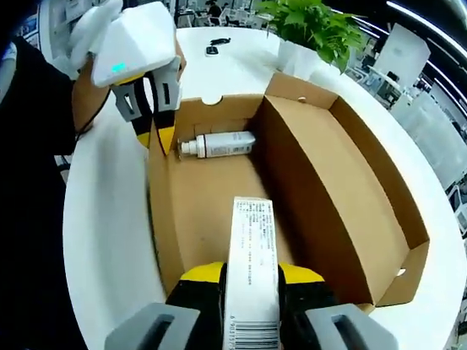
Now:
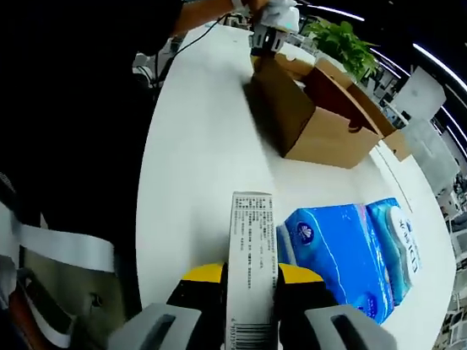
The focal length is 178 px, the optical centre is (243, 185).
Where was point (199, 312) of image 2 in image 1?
on the gripper
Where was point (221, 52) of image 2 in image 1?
hidden
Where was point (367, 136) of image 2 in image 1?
hidden
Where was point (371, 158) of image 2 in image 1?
hidden
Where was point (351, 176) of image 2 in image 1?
hidden
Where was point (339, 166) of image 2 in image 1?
hidden
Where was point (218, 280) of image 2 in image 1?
on the gripper
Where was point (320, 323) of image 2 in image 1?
on the gripper
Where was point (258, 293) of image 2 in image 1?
moved
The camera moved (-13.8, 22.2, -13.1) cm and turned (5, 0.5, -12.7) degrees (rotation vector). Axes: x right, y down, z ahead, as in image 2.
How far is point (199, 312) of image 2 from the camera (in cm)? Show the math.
In image 1: it moves with the camera, so can't triangulate
Depth by eye ~ 5.7 cm
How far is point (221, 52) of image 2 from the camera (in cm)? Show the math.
In image 1: hidden, so can't triangulate
Depth by eye ~ 49.6 cm
